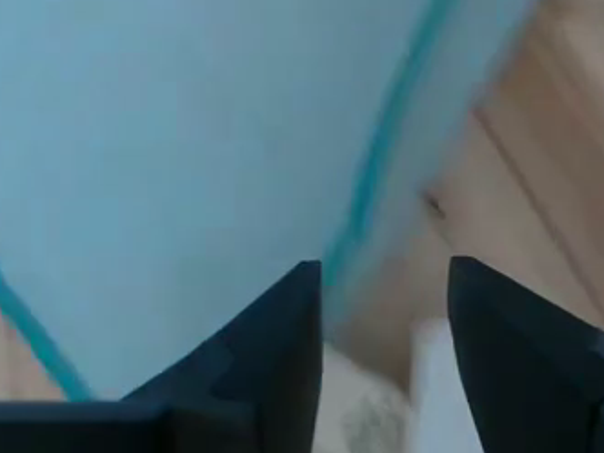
Query: In a straight line, how far is the small white tag at pixel (432, 393) from the fingertips in millimeters?
Result: 59mm
